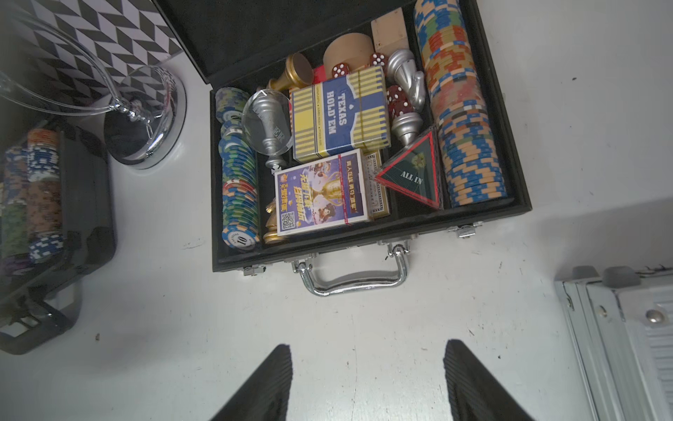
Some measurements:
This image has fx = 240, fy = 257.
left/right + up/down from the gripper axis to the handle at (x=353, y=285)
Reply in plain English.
Go 0.4cm right and 6.1cm down.
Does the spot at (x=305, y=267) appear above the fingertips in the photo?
Yes.
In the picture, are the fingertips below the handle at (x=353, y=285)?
Yes.
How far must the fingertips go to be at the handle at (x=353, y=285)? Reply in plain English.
12.2cm.
